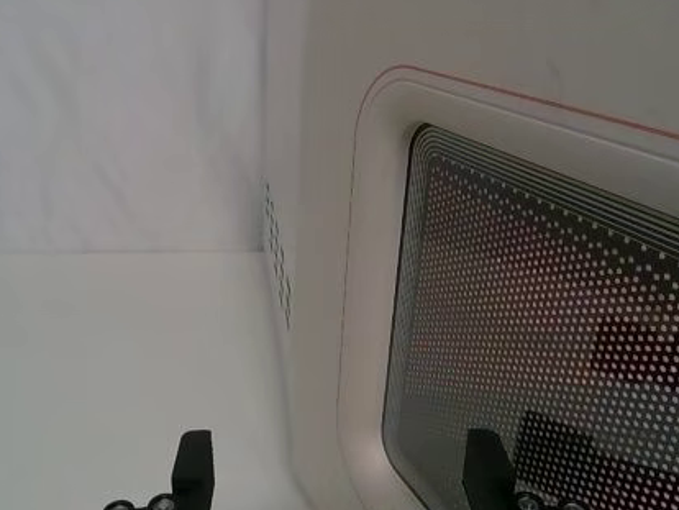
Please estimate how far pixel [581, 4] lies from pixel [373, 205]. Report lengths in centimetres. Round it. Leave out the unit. 10
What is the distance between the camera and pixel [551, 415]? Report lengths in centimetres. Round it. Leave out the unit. 18
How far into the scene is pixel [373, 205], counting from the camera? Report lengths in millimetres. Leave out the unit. 214
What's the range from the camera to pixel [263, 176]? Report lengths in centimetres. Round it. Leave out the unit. 54
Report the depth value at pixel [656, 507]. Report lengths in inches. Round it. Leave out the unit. 6
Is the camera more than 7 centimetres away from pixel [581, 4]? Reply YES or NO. YES
